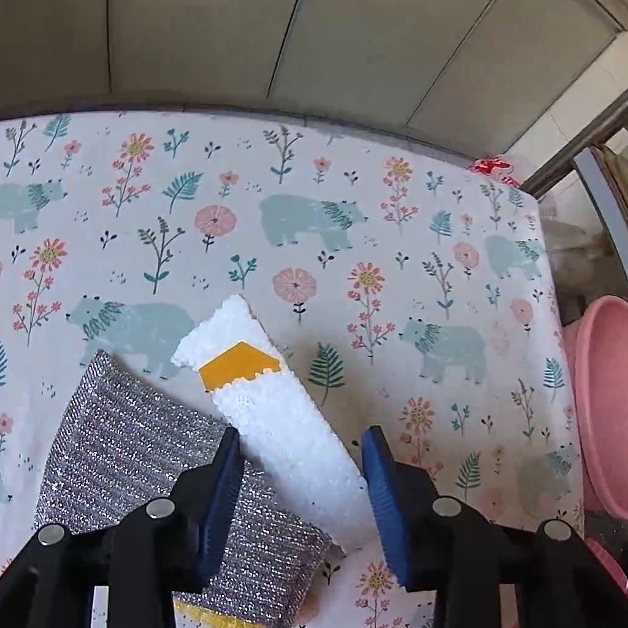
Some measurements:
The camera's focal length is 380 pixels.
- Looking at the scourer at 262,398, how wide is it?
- 1.1 inches.
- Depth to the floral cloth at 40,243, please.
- 6.5 inches.
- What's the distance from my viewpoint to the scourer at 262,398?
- 4.8 inches.
